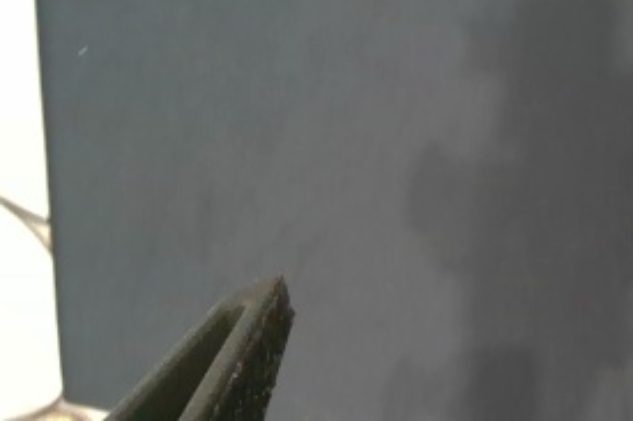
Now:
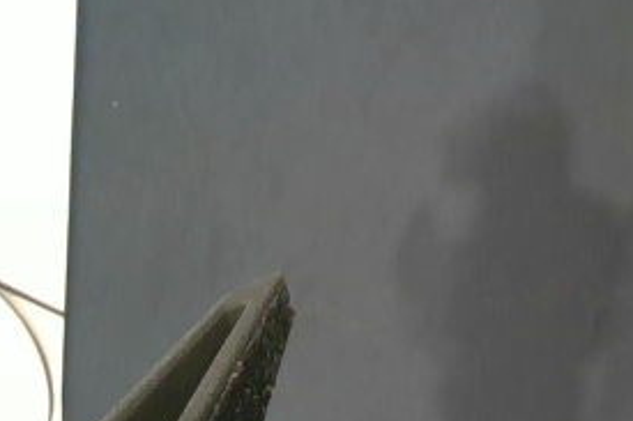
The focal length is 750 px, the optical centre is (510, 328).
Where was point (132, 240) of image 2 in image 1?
[116, 201]
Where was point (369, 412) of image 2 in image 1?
[380, 382]
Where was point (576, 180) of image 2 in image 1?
[604, 131]
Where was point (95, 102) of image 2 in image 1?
[63, 48]
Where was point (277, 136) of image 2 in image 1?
[266, 85]
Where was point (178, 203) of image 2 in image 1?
[162, 161]
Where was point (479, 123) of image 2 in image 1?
[493, 66]
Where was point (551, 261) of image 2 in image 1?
[575, 221]
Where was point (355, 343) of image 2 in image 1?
[362, 311]
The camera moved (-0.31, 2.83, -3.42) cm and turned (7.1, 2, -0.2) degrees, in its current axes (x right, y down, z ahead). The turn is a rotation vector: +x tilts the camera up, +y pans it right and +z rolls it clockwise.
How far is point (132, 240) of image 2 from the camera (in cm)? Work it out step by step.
Match in image 1: (116, 201)
Lens distortion: small
Without the rotation = (116, 201) rotated by (-7.1, -2, 0.2) degrees = (88, 292)
Shift in y = 292 - 240 = 52 px
Pixels from centre = 292 - 328 = -36 px
Depth = (focal length × move down - pixels from centre × move ahead) / shift = (750 × 2.83 - (-36) × (-3.42)) / 52 = (2122.5 - 123.12) / 52 = 1999.38 / 52 = 38.4 cm
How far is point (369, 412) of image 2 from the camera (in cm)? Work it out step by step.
Match in image 1: (380, 382)
Lens distortion: small
Without the rotation = (380, 382) rotated by (-7.1, -2, 0.2) degrees = (350, 477)
Shift in y = 477 - 412 = 65 px
Pixels from centre = 477 - 328 = 149 px
Depth = (focal length × move down - pixels from centre × move ahead) / shift = (750 × 2.83 - 149 × (-3.42)) / 65 = (2122.5 - (-509.58)) / 65 = 2632.08 / 65 = 40.5 cm
